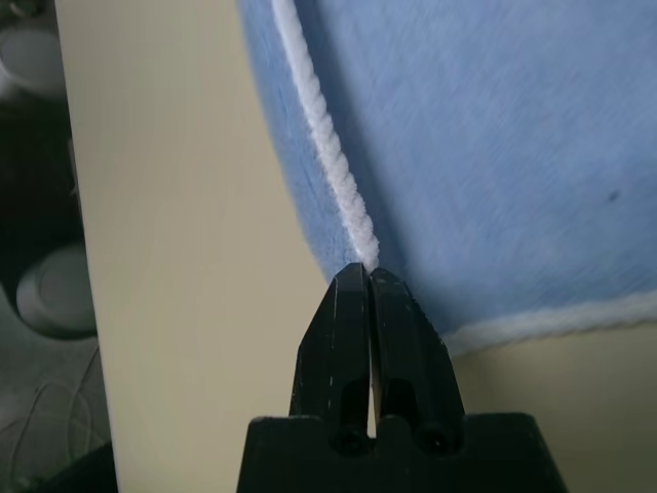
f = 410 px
z offset the spot at pixel x=183, y=460 from the spot at pixel x=428, y=384 (centimeters) = 9.8
the spot at pixel x=184, y=37 camera range (centimeters) = 18.7
camera-to-spot at pixel x=219, y=443 distance (centimeters) = 17.1
estimated depth of the spot at pixel x=194, y=61 (centimeters) = 18.5
d(the spot at pixel x=184, y=37, the spot at pixel x=499, y=420) (centimeters) = 19.8
the spot at pixel x=553, y=186 depth from viewpoint (centimeters) = 13.4
